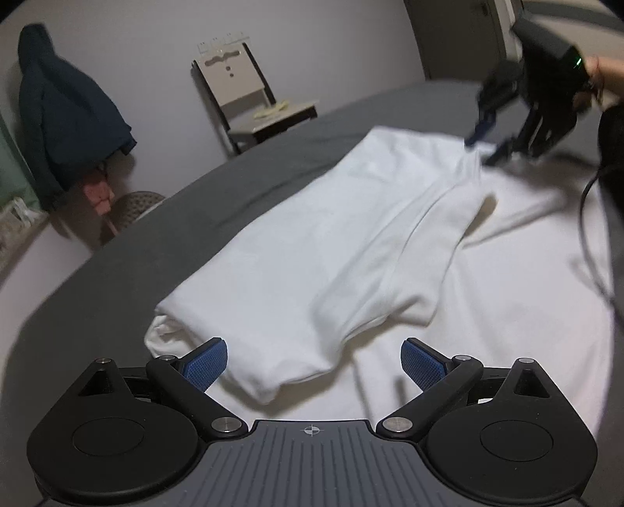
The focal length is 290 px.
<question>Can you estimate how far pixel (186, 123) is from pixel (517, 244), in feet?</question>
<answer>6.9 ft</answer>
<question>Please give distance of pixel (156, 222) from pixel (442, 45). (in feet)</question>
<answer>11.3 ft</answer>
<question>How far is pixel (276, 194) from me, looking through this camera, in feet?</question>
<answer>1.5 ft</answer>
<question>distance from camera to pixel (186, 123), in feet?</question>
<answer>5.7 ft</answer>
<question>More than 3 ft between the camera and pixel (156, 222)?</question>
<answer>no</answer>
<question>So how far is pixel (308, 85) from pixel (187, 103), in feet?</question>
<answer>3.3 ft</answer>
